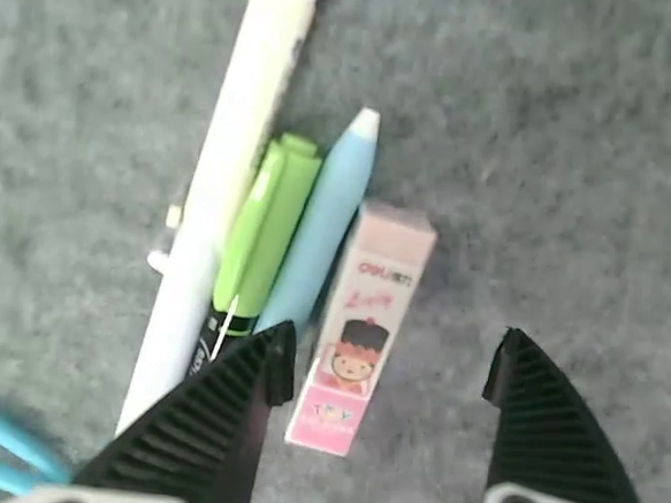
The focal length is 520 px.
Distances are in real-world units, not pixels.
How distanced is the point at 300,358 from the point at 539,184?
78mm

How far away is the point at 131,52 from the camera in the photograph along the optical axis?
0.124 metres

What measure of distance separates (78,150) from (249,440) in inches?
3.27

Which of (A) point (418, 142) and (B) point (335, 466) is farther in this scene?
(B) point (335, 466)

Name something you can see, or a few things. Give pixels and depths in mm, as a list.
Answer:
- white plastic pen [236,124]: 118 mm
- green marker [260,236]: 122 mm
- pale blue pen [322,223]: 123 mm
- small pink rectangular box [359,332]: 124 mm

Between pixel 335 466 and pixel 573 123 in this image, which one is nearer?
pixel 573 123

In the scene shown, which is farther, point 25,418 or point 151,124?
point 25,418

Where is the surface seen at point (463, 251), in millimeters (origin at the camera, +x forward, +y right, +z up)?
(138, 34, 0)

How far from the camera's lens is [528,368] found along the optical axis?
0.108 meters

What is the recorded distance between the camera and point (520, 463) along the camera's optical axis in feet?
0.277

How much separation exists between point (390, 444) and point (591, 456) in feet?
0.244

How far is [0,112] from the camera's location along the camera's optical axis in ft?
0.417

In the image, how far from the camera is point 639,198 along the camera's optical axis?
5.36 inches

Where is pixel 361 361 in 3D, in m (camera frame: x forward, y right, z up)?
(0.127, 0.006, -0.027)

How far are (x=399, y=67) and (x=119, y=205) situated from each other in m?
0.079

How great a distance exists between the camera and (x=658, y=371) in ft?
0.480

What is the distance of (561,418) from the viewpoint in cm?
9.4

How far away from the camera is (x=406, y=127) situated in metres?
0.130
